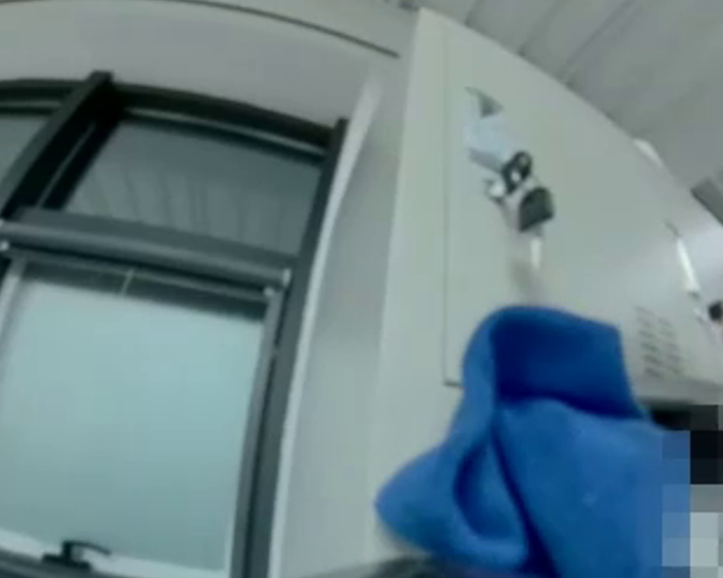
Estimate the distance between the camera and pixel <415, 122>.
[A] 9.5in
[B] 6.4in
[A] 9.5in

What's the distance between pixel <176, 396> and pixel <560, 76>?
[A] 34.6in
[B] 70.7in
[B] 70.7in

Which of these two is further from the camera: pixel <223, 307>, pixel <560, 76>?
[A] pixel <223, 307>
[B] pixel <560, 76>
[B] pixel <560, 76>

Based on this photo, what's the distance between pixel <200, 504> and pixel <223, 307>?
[A] 39.4in
[B] 19.4in
[B] 19.4in

Is pixel <200, 504> nearer to the camera than pixel <176, 396>, or the other way round?
[A] pixel <176, 396>
[B] pixel <200, 504>
[B] pixel <200, 504>

distance camera pixel <178, 359>
[A] 32.6in
[B] 64.0in
[A] 32.6in

